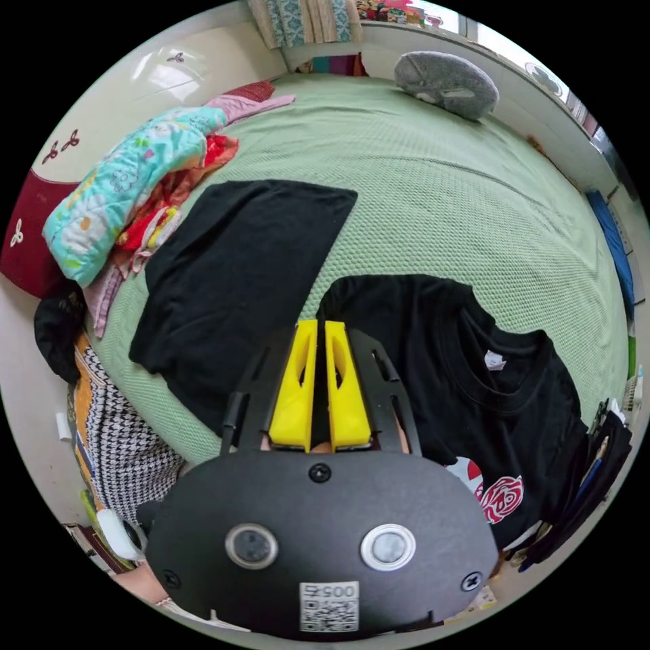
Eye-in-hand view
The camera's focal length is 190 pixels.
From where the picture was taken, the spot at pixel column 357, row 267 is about 20.8 centimetres away.
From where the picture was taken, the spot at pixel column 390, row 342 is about 19.1 centimetres away.
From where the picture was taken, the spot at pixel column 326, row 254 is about 21.1 centimetres away.
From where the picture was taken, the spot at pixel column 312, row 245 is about 21.0 centimetres away.
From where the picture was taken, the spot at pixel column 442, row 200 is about 21.2 centimetres away.
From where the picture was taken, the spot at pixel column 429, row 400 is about 17.4 centimetres away.
